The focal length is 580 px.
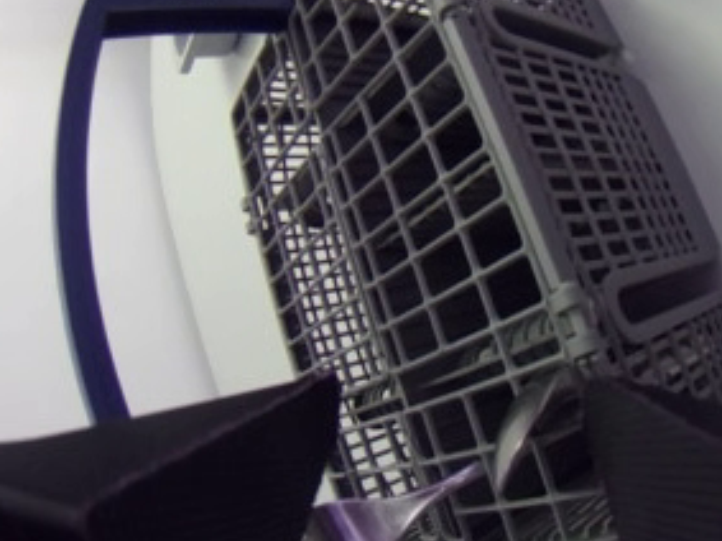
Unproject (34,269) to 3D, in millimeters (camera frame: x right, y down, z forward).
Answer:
(-446, 1, 696)

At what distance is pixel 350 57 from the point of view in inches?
7.41

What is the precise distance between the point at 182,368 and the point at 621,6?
0.663 m

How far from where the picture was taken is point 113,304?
72.9cm

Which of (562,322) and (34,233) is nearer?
(562,322)

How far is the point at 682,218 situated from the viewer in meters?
0.189

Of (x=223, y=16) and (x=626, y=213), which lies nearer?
(x=626, y=213)

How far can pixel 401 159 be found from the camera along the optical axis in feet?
0.568

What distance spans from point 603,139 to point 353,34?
0.305 ft

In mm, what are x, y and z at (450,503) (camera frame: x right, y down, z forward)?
(25, 72, 166)

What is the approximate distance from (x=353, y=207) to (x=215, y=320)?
0.519 meters

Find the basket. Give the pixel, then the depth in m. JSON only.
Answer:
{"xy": [488, 146], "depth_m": 0.143}

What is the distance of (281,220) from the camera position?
0.808ft

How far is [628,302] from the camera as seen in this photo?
152 millimetres

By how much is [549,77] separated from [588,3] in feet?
0.276

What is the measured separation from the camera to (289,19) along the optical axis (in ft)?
0.711

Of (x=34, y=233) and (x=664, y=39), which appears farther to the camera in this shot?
(x=34, y=233)

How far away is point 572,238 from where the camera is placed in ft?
0.468
